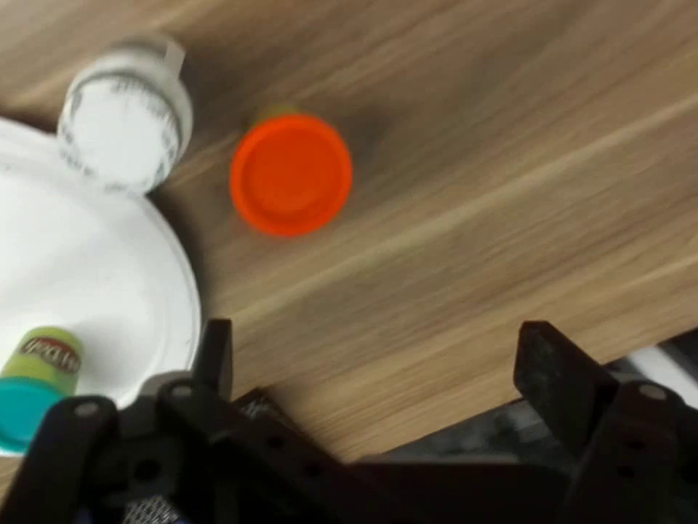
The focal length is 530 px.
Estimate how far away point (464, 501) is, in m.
0.086
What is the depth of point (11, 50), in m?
0.236
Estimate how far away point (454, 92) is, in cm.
26.4
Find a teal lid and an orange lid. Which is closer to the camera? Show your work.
Teal lid: pixel (16, 399), depth ≈ 27.2 cm
Orange lid: pixel (291, 164), depth ≈ 22.1 cm
Comparison: 22.1 < 27.2
Closer to the camera: orange lid
